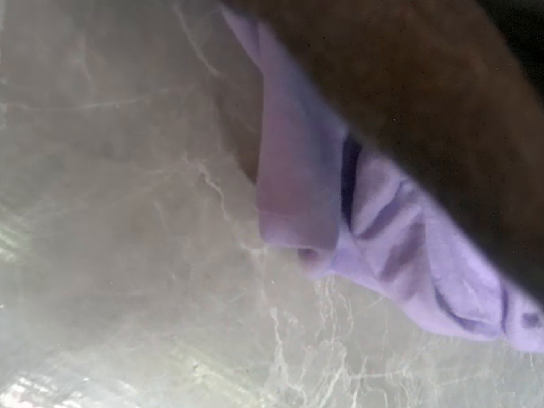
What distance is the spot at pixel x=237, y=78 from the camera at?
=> 140 mm
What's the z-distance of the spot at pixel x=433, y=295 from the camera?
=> 130 mm
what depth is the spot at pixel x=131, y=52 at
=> 129 mm
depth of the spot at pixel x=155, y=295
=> 142 mm
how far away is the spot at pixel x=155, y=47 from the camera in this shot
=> 131 mm
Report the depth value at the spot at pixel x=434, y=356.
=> 188 mm
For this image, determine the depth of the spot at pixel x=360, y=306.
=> 170 mm
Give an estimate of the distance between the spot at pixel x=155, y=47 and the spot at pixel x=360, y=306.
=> 117 mm
